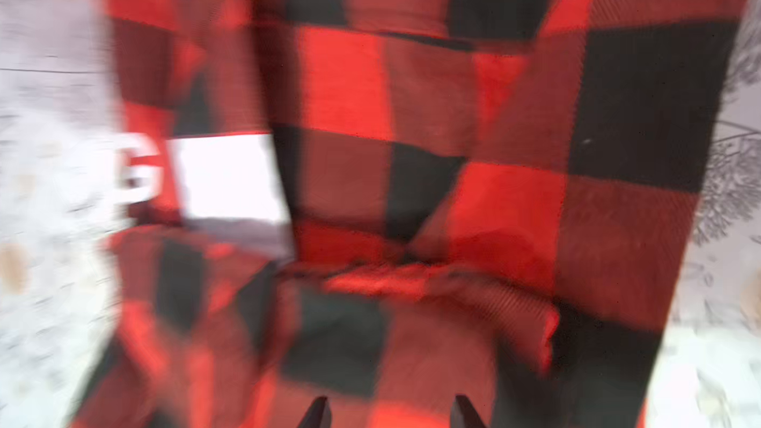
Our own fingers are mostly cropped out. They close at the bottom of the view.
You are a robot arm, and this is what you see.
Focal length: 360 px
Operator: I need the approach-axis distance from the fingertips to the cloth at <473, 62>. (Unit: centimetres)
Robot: Looks like 8.6 cm.
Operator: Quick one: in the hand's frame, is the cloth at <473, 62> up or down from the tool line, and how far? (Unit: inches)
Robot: You'd move 2.9 in up.
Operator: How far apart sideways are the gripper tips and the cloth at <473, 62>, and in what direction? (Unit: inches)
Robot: 1.3 in to the right, approximately.
